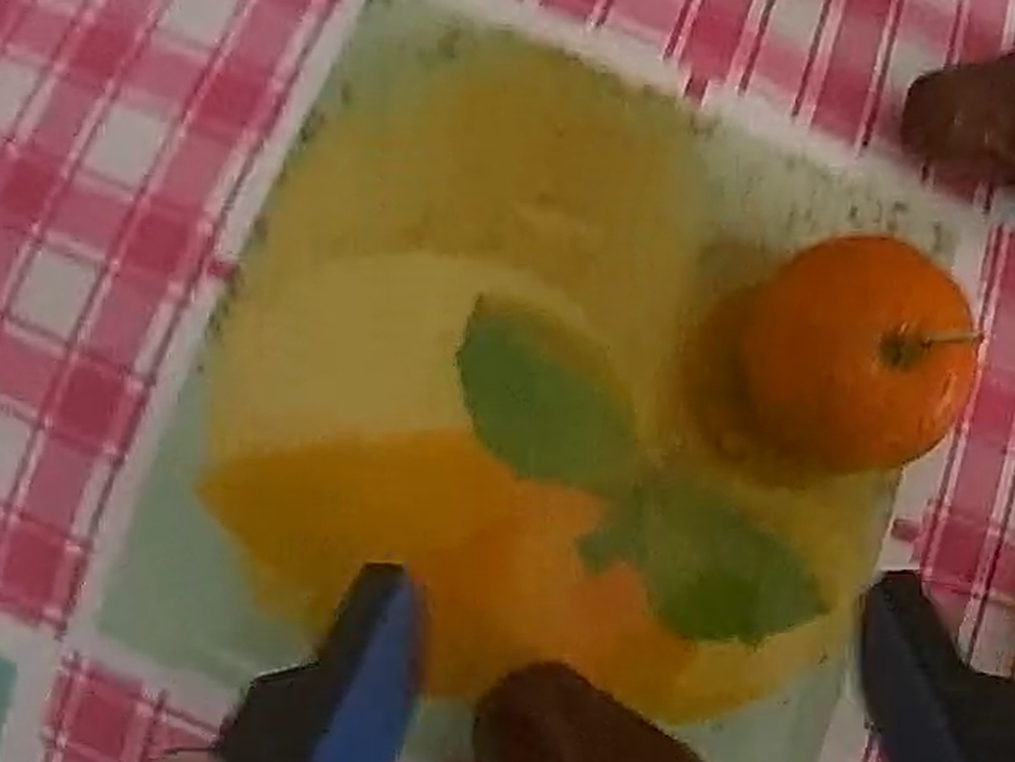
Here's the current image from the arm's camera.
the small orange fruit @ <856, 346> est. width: 4 centimeters
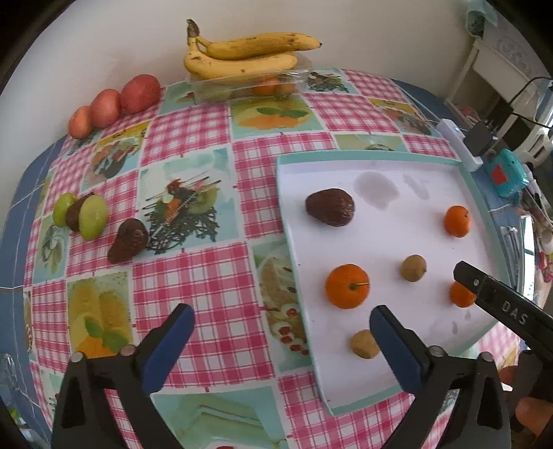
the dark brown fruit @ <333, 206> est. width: 4 centimeters
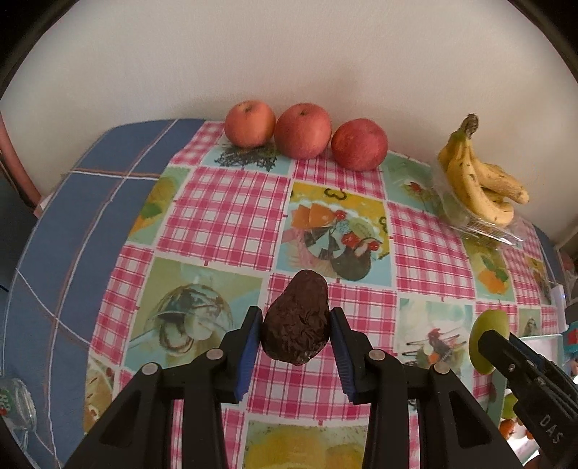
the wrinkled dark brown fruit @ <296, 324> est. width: 3 centimeters
